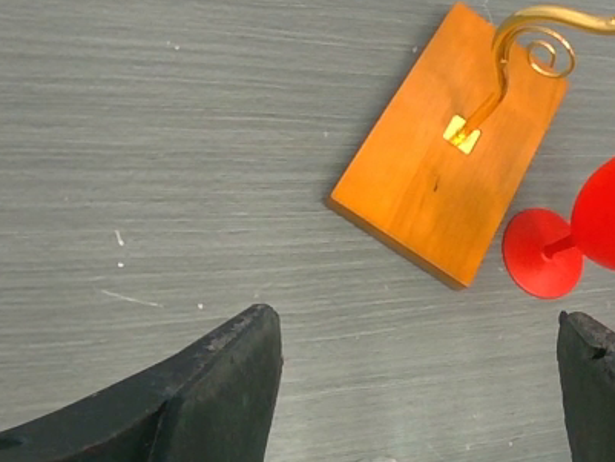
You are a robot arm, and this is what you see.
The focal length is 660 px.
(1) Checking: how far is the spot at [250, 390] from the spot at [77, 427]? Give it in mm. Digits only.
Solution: 46
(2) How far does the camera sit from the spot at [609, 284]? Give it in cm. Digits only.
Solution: 52.1
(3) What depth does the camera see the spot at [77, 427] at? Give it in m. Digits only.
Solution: 0.083
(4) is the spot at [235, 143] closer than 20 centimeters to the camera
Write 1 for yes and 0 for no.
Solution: 0
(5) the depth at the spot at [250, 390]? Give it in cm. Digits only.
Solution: 12.5
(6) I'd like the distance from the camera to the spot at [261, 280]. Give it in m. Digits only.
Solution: 0.465
